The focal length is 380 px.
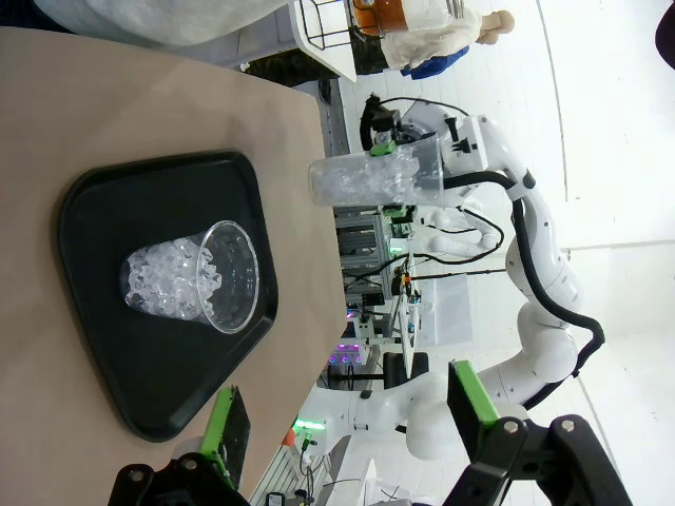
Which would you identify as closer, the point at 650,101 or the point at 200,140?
the point at 200,140

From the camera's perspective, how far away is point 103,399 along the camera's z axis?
27.5cm

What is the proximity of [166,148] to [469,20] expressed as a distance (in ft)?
6.959

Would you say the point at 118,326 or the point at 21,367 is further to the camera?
the point at 118,326

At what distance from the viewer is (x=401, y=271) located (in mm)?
2805

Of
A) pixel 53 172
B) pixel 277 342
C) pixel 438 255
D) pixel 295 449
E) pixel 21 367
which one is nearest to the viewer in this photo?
pixel 21 367

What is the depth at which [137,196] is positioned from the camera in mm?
329

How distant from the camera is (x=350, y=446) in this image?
330.1cm

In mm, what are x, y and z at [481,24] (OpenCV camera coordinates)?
(831, -1517, 1880)

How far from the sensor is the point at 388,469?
293.5 cm

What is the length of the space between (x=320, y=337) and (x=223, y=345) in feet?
1.227

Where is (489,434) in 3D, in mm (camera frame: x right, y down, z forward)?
(45, 51, 106)

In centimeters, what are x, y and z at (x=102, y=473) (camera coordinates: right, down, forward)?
(-21.6, 17.9, 25.7)

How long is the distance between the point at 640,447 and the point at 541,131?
3.222 m

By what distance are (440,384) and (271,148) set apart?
2.176 ft

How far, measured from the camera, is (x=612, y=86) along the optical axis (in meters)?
3.006

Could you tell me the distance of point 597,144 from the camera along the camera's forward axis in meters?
3.312

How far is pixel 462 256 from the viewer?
2.550 metres

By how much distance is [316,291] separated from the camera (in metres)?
0.815

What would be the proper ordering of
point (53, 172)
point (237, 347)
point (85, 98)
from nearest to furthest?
point (53, 172) < point (85, 98) < point (237, 347)

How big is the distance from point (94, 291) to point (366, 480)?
118.8 cm

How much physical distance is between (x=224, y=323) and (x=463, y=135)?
40.0 cm

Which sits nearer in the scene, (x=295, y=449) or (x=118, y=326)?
(x=118, y=326)
